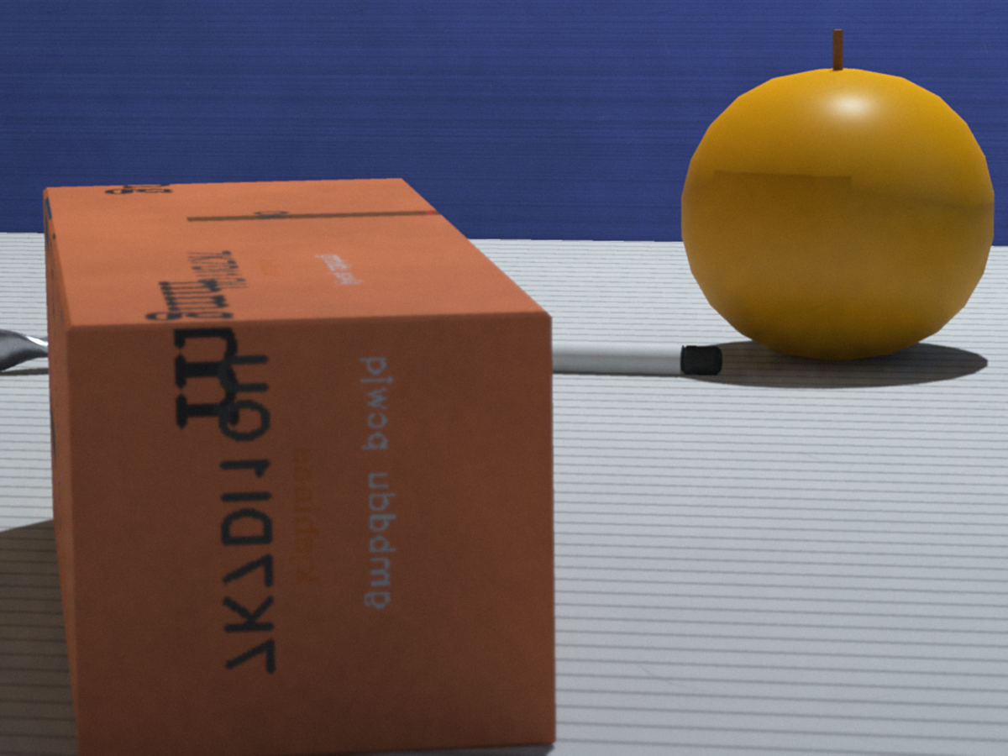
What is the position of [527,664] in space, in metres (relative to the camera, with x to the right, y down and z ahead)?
(0.004, 0.044, 0.580)

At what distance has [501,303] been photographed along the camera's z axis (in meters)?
0.581

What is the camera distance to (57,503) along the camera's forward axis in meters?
0.702

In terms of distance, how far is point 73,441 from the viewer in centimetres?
56.5

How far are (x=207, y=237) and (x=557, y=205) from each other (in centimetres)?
90.7

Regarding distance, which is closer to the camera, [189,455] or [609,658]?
[189,455]

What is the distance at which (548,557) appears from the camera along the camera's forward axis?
1.895 feet

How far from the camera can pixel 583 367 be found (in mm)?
946

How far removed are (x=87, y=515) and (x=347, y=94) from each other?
40.42 inches

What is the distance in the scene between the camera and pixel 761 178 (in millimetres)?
932

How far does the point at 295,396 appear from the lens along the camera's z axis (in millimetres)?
568

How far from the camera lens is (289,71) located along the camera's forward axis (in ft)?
5.209

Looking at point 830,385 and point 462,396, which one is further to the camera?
point 830,385

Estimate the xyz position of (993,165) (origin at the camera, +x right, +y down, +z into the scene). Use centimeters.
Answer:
(19.7, -8.6, 153.3)

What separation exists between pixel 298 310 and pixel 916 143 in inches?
15.04

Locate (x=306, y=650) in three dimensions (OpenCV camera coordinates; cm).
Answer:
(-3.0, 4.1, 57.5)

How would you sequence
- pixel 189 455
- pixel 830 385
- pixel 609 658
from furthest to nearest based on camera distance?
pixel 830 385
pixel 609 658
pixel 189 455

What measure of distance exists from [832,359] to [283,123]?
2.169 feet

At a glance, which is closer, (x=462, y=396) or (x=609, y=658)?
(x=462, y=396)

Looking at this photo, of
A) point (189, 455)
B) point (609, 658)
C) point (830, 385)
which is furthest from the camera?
point (830, 385)

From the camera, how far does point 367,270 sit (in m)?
0.622

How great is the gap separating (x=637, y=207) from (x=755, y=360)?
605 mm

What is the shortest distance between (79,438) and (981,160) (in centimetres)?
43.0
